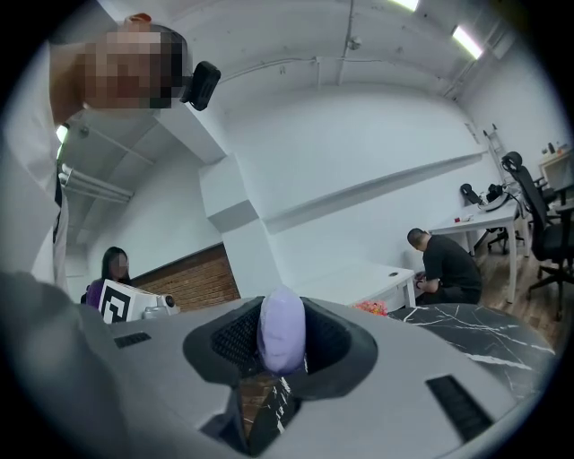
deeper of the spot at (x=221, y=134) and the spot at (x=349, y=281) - the spot at (x=221, y=134)
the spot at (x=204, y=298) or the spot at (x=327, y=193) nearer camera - the spot at (x=327, y=193)
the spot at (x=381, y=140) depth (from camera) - 112.4 cm
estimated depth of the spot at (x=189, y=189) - 130.5 cm
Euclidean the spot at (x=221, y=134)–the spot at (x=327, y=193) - 119.6 cm
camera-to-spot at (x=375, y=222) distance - 118.7 cm
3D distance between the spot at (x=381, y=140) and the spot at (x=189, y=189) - 219.3 cm
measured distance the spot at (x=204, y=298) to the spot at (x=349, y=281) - 148.9 cm
